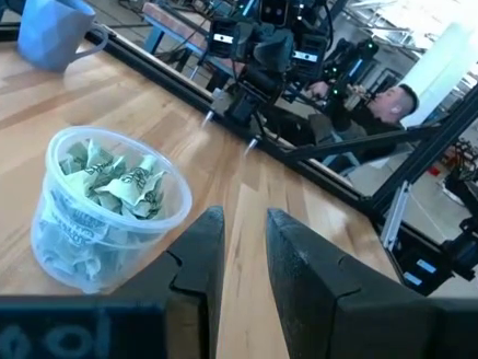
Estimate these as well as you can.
(1) A graduated filter darkens the photo progressively toward its bottom edge. Which of the mug or the round plastic cup gets darkened more?
A. the mug B. the round plastic cup
Solution: B
(2) Suppose a fan blew on the round plastic cup from the side that faces the centre of the picture. Which way would it get pushed, right or left?
A. left B. right
Solution: A
(3) Would the mug need a longer hook than the round plastic cup to pull it in to the camera?
A. no B. yes
Solution: B
